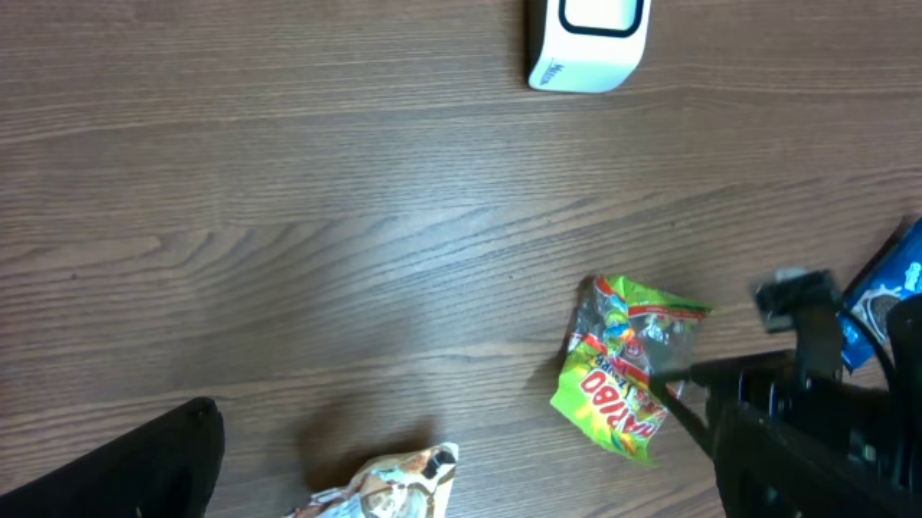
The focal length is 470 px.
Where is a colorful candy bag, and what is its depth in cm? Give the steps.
Position in the image: (631, 338)
Edges: (590, 438), (652, 289)
Size in pixels = √((652 − 590)² + (438 − 289)²) = 161 px
Real size ≈ 14.9 cm
Depth = focal length × real size / size in pixels = 470 × 14.9 / 161 = 43.5 cm
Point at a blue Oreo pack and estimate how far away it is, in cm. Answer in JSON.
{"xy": [891, 282], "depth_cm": 47.8}
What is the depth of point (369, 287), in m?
0.40
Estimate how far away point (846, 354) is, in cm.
46.8
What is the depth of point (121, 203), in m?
0.36
